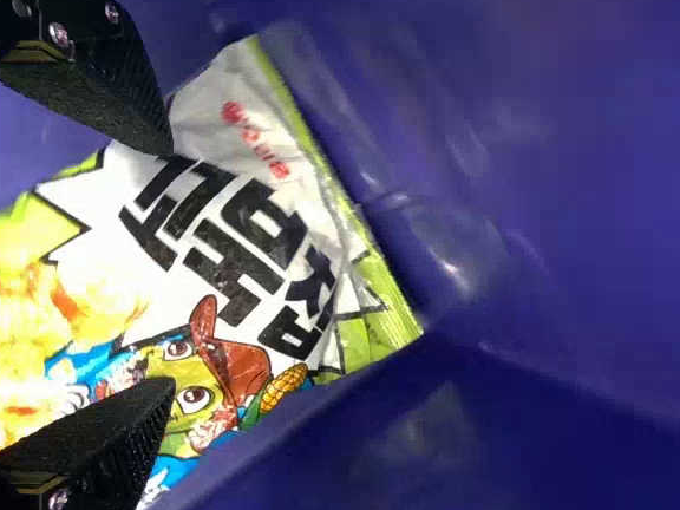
distance camera the surface at (250, 53)
Answer in a sentence.
=> The surface at (250, 53) sits about 0.224 m away.
From this vantage point, how far off is the snack bag seen at (250, 255)? Tell me briefly.
=> Estimated at 0.204 m.
Tell me which of the surface at (180, 397) and the surface at (288, 108) sits nearer to the lens. Answer in a sentence.
=> The surface at (180, 397) is closest.
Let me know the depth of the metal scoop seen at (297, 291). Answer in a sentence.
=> There isn't a metal scoop in this view.
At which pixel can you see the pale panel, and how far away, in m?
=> The camera can't see the pale panel from here.
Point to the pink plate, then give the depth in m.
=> No pink plate in view, so I can't say.
